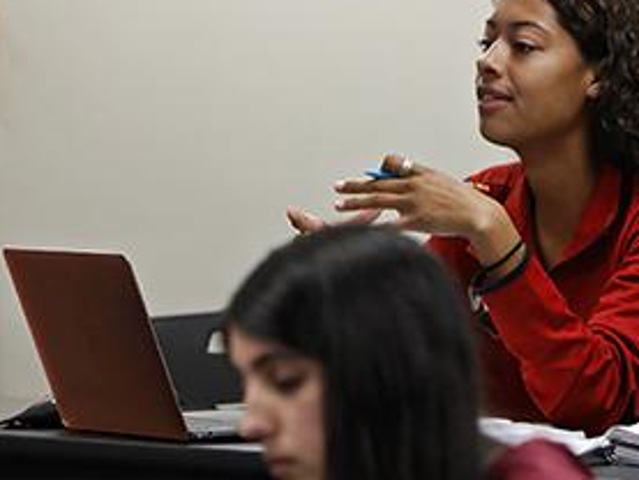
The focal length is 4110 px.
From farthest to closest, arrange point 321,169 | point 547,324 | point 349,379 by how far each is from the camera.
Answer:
point 321,169 > point 547,324 > point 349,379

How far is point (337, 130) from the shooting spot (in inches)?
327

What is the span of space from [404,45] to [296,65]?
0.34 metres

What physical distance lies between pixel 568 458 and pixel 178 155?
213 inches

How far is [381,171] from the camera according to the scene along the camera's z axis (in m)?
6.03

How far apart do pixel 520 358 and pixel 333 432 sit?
280 cm

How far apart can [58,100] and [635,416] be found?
10.3 feet

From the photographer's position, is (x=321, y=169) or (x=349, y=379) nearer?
(x=349, y=379)

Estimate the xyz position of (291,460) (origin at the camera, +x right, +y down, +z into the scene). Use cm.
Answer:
(-2, 17, 317)

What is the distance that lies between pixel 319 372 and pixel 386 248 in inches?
5.2

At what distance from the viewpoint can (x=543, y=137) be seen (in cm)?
647

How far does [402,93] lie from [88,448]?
2284 millimetres

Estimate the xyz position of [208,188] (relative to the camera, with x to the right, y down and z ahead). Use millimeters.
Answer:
(-232, -109, 8636)

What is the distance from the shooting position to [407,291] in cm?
316

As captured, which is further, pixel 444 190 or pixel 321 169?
pixel 321 169

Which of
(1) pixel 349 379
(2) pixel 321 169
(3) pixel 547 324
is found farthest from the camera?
(2) pixel 321 169

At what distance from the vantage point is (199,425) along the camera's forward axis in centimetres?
610

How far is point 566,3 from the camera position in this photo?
21.4 ft

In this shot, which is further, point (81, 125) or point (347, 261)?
point (81, 125)

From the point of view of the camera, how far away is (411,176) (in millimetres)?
5941

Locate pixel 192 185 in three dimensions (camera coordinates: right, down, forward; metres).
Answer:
(-0.27, -0.11, 8.67)

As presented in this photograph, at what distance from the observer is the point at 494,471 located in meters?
3.23

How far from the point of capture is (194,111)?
8.65 metres
